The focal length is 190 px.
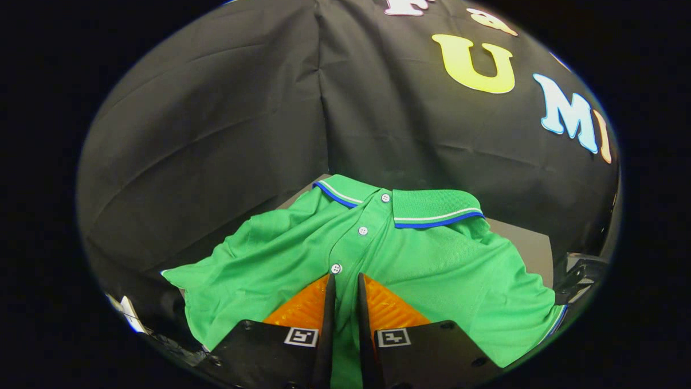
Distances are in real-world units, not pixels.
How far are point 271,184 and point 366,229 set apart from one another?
565 millimetres

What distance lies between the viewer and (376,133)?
0.721m

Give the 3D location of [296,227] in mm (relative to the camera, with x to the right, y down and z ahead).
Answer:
(-46, 35, 168)

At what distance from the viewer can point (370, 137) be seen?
0.739 meters

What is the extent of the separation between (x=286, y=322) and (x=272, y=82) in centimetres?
69.7

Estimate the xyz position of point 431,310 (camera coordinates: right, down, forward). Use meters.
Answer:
(0.059, 0.091, 0.096)

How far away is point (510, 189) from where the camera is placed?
525 millimetres

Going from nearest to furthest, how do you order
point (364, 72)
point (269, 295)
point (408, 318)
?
point (408, 318), point (269, 295), point (364, 72)

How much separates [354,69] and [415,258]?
76.0 centimetres

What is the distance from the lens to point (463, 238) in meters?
0.139

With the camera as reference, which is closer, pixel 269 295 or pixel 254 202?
pixel 269 295

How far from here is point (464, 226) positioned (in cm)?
15.1

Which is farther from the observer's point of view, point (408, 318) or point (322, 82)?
point (322, 82)

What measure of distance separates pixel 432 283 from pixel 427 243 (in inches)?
1.67

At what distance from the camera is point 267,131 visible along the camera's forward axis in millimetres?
562

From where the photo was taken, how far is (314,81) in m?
0.604

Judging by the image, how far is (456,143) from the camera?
0.592 m
